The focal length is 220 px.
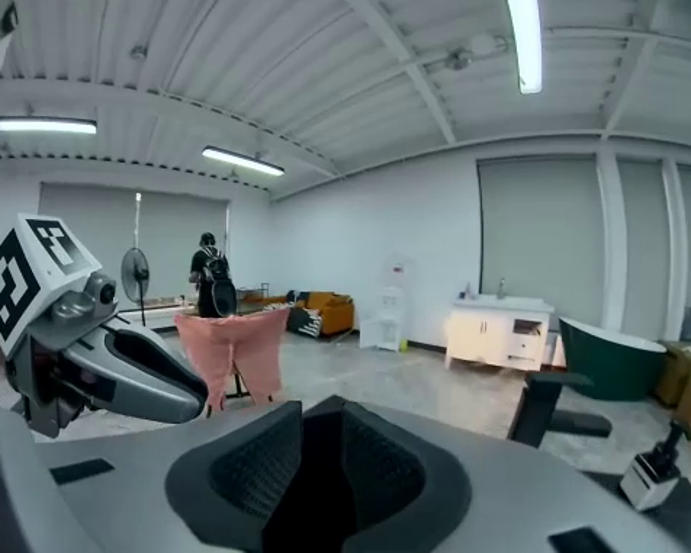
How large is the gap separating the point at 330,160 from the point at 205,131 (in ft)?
6.356

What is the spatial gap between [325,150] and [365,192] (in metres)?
0.896

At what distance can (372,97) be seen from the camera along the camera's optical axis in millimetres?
2022

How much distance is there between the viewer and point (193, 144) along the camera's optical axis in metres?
2.513

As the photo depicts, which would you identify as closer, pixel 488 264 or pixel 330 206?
pixel 488 264

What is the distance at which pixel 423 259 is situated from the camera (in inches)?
116.60

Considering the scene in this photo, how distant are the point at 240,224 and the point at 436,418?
4.703m

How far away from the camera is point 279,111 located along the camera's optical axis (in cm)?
215.8

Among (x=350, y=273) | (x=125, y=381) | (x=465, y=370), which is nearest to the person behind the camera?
(x=125, y=381)

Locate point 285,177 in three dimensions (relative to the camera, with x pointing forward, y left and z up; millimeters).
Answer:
(4157, 1174, 2003)

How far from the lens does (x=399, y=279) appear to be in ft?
9.513

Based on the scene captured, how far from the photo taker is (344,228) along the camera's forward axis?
3.706 m

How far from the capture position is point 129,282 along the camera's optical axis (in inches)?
93.96

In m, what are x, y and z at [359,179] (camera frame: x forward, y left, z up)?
(3.553, -0.245, 1.618)

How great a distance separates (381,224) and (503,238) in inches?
66.02

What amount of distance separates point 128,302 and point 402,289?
4.467 metres

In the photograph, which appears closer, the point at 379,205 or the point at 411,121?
the point at 411,121

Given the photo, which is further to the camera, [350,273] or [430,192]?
[350,273]

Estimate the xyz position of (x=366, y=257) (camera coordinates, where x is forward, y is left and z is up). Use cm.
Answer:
(346.3, -33.1, 29.8)

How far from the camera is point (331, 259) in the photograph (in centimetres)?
386.1

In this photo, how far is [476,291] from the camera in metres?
2.570

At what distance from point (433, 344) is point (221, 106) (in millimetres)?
3898

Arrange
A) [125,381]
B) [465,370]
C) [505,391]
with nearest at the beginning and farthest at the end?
1. [125,381]
2. [505,391]
3. [465,370]
